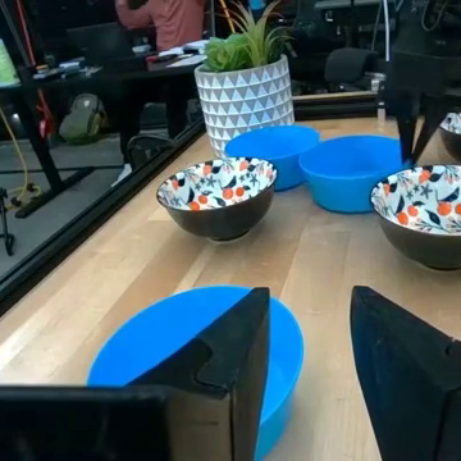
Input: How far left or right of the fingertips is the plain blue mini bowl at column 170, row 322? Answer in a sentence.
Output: The TCP must translate sideways to align with the plain blue mini bowl at column 170, row 322, by 81 mm left.
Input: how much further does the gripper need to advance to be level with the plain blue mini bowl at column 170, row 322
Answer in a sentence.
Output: For the fingertips to be even with the plain blue mini bowl at column 170, row 322, the arm must advance 145 mm.
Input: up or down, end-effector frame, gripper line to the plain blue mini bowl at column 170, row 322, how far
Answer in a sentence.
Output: To line the gripper up with the plain blue mini bowl at column 170, row 322 in its own frame, it must move 95 mm down.
